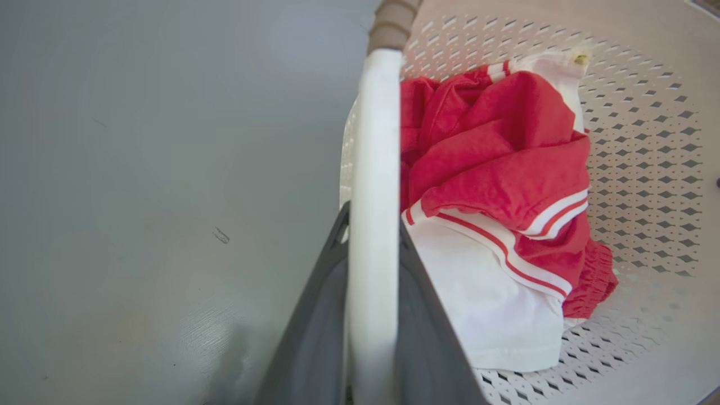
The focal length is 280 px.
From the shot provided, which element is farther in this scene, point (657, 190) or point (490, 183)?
point (657, 190)

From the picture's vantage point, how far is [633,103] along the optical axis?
182mm

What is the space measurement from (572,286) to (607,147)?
0.408ft

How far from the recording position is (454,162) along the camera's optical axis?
149mm

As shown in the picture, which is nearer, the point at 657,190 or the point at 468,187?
the point at 468,187

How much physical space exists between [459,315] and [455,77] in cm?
14.2

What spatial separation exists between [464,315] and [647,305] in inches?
5.76

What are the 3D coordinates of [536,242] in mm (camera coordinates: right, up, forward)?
(103, -29, 156)

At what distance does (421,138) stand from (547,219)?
0.082m

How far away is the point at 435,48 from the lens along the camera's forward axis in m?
0.148

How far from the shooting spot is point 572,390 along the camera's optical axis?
14.8cm

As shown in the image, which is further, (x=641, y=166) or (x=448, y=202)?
(x=641, y=166)

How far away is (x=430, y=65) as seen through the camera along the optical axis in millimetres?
162

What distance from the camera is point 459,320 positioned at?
16.0 centimetres

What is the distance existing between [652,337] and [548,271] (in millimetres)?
99

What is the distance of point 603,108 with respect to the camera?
0.198m

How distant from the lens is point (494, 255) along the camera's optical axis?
0.161 metres

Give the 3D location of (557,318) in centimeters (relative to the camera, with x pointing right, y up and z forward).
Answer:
(11.6, -7.4, 15.6)

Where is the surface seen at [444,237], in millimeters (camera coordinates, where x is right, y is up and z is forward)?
(51, -26, 163)

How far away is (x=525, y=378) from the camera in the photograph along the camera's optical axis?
15.9cm

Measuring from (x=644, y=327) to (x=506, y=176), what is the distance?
0.165 metres
